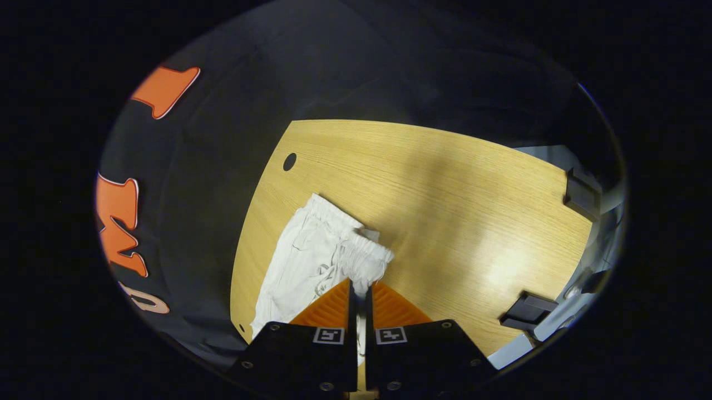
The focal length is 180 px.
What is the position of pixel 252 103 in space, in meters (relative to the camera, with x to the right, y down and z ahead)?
(-0.295, -0.324, 0.357)

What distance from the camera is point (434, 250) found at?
19.5cm

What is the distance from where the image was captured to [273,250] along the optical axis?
1.217 ft

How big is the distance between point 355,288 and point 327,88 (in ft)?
2.028

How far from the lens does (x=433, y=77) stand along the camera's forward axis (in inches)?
18.59

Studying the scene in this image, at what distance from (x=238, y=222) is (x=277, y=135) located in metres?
0.357

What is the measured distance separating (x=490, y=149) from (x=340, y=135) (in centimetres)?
28.9

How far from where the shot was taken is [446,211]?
0.199 metres

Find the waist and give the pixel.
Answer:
(364, 258)

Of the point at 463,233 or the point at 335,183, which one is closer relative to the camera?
the point at 463,233

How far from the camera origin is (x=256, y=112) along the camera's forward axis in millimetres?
388

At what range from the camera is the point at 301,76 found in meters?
0.399

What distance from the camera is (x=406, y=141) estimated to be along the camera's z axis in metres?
0.259

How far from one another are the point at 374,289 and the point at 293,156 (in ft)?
1.376

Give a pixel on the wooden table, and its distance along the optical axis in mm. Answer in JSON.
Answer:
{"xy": [456, 189], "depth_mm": 198}

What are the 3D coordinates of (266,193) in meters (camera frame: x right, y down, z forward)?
(-0.260, -0.035, 0.462)

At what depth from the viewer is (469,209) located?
0.184 metres

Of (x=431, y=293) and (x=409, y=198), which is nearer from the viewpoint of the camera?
(x=431, y=293)

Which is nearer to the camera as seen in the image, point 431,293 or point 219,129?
point 431,293
